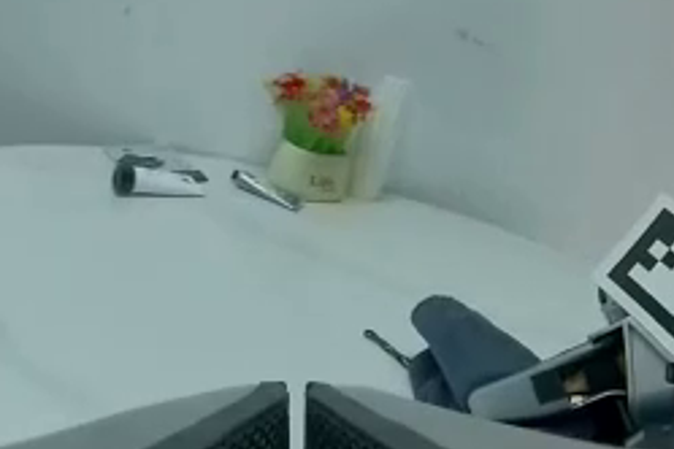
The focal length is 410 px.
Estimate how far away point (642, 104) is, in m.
0.776
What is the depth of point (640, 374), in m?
0.164
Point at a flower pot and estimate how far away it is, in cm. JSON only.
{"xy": [301, 174], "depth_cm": 62.0}
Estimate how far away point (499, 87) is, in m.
0.725
